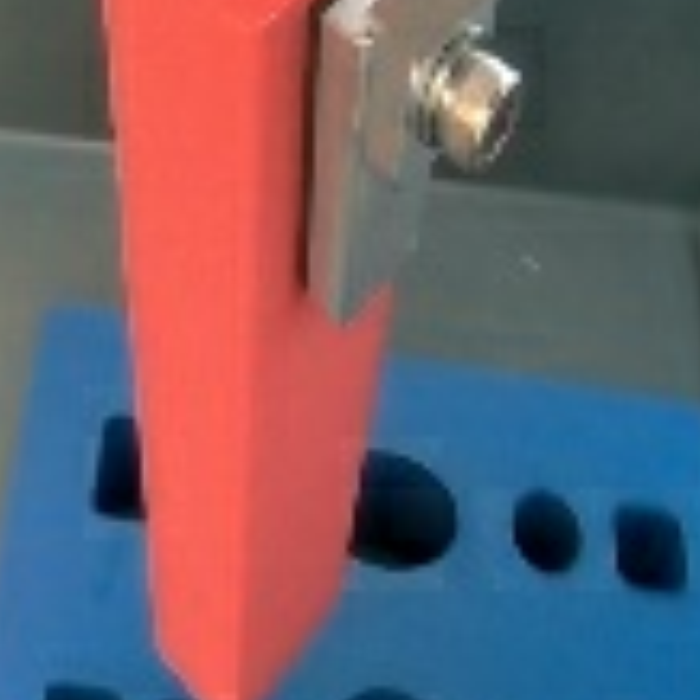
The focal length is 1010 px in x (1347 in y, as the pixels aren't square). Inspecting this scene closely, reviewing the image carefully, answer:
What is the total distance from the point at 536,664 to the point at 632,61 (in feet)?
0.674

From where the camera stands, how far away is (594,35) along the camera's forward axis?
1.369 ft

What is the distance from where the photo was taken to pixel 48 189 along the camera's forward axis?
0.416 m

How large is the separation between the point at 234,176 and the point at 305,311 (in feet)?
0.093

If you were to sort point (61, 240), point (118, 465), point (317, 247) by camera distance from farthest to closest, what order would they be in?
point (61, 240)
point (118, 465)
point (317, 247)

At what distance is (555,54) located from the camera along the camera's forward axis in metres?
0.422

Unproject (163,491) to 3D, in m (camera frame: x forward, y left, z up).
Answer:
(0.173, 0.033, -0.019)

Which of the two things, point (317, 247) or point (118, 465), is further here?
point (118, 465)

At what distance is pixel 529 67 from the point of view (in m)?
0.424

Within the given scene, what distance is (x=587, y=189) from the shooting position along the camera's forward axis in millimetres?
458

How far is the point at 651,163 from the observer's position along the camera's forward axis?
450 mm

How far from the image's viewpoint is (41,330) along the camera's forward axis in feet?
1.080

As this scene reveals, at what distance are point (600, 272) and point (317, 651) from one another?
20.7cm

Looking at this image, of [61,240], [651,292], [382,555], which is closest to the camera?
[382,555]

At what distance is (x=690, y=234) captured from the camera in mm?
460

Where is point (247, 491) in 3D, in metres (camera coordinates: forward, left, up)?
(0.157, 0.016, -0.017)

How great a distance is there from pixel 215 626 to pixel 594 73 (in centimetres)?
29.6

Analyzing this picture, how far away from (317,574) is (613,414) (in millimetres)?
173

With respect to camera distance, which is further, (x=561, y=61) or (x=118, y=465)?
(x=561, y=61)

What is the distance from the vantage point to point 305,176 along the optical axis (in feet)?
0.416

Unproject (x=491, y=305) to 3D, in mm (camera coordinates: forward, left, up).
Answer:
(426, -57, 14)

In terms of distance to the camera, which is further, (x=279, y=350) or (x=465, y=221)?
(x=465, y=221)

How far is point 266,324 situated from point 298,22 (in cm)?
3.6
